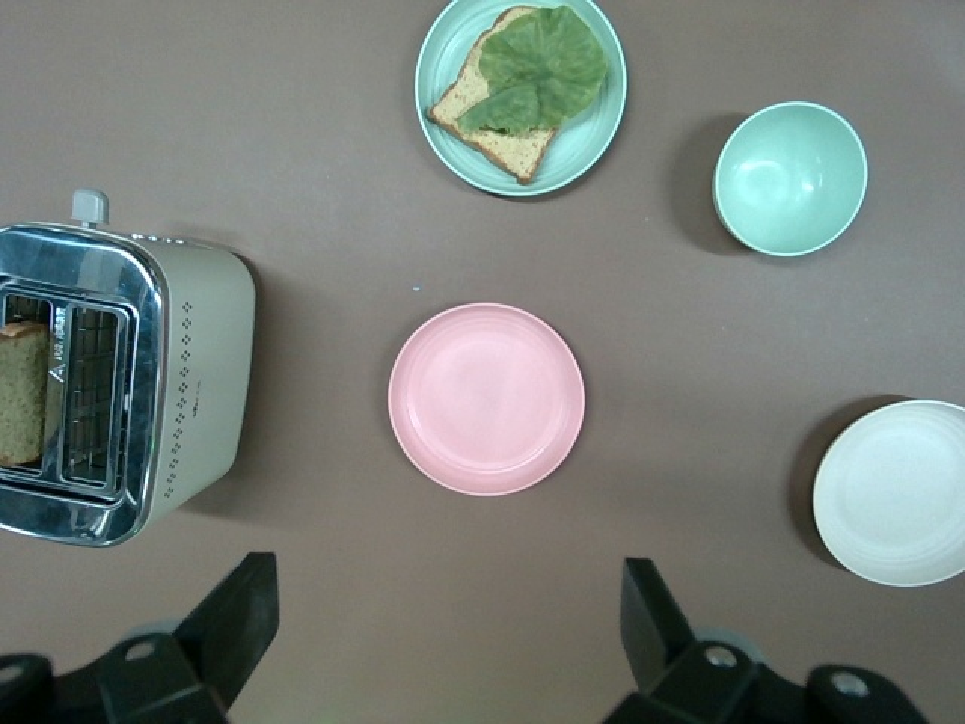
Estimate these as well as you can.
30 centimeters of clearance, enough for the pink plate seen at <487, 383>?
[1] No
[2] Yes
2
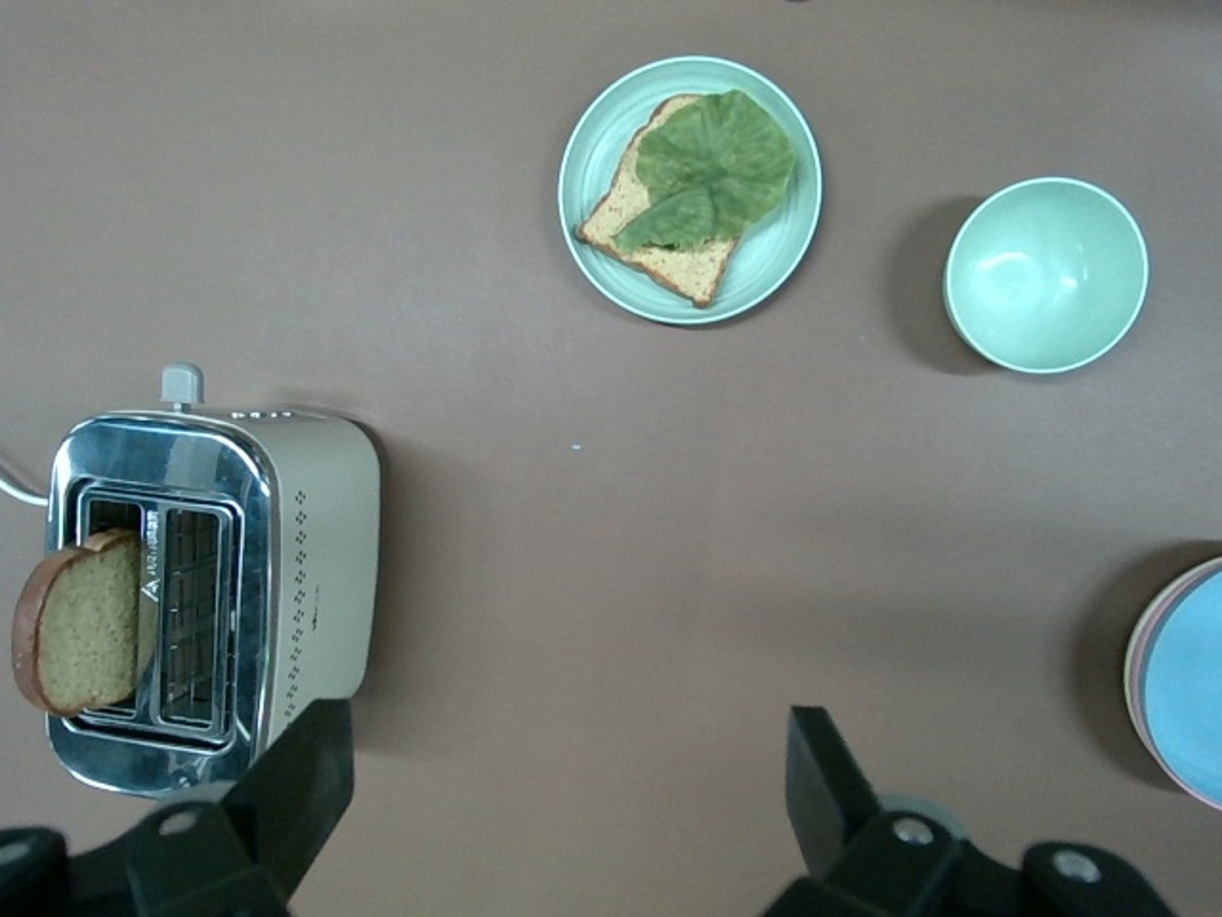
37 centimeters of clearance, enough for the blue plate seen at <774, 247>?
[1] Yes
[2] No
1
